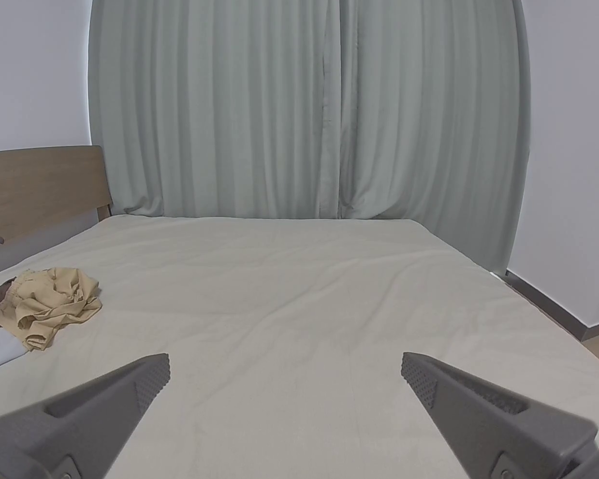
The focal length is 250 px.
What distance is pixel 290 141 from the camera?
1359mm

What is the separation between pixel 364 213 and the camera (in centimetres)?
143.9

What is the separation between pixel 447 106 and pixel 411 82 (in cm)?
26.2

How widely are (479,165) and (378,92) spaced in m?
0.77

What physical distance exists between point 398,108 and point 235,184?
40.09 inches

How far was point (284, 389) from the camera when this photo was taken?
0.39m

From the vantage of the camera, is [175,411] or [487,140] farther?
[487,140]

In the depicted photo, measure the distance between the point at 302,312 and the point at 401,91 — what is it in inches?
50.85

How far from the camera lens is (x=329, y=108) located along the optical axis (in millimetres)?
1239

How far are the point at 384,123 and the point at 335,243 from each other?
2.475ft

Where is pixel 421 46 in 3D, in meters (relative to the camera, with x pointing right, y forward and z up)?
(0.697, 1.099, 1.067)

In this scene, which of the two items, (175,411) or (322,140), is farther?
(322,140)

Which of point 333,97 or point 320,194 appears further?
point 320,194

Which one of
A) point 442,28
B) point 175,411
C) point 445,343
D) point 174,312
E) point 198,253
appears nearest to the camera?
point 175,411

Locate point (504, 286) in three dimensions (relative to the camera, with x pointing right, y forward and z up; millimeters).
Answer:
(700, 715, -163)

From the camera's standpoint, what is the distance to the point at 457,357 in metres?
0.44

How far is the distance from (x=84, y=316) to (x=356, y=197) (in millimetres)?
1370

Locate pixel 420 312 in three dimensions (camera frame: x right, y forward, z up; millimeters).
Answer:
(309, 595, -186)

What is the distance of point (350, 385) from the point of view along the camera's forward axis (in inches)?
15.47

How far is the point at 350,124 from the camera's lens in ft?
4.22

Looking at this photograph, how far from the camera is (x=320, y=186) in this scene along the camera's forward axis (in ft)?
4.64

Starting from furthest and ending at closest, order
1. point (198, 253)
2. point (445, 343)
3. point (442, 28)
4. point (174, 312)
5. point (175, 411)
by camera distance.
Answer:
point (442, 28) > point (198, 253) > point (174, 312) > point (445, 343) > point (175, 411)

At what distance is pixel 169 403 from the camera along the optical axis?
13.25 inches
